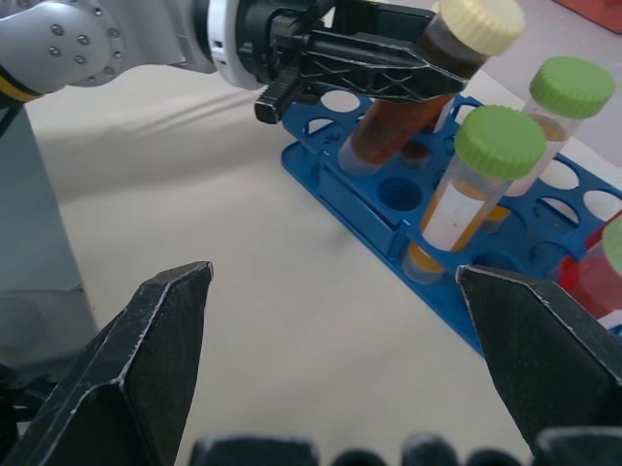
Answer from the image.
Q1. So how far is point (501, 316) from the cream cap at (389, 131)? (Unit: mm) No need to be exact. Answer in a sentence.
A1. The distance from point (501, 316) to the cream cap at (389, 131) is 146 mm.

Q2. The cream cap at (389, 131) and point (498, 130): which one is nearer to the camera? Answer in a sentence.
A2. Looking at the cream cap at (389, 131) and point (498, 130), the camera sits closer to point (498, 130).

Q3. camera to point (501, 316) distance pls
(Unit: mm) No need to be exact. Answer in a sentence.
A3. Looking through the camera, point (501, 316) is about 83 mm away.

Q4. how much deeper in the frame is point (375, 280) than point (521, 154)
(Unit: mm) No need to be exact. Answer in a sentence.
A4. Compared with point (521, 154), point (375, 280) is farther from the lens by 97 mm.

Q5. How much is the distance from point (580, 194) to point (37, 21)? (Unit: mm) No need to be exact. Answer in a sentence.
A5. Measured point to point, point (580, 194) and point (37, 21) are 321 mm apart.

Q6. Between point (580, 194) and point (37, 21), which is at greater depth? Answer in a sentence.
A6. Out of point (580, 194) and point (37, 21), the one further from the camera is point (580, 194).

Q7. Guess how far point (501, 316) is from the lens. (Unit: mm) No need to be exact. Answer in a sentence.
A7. In this image, the depth of point (501, 316) is roughly 83 mm.

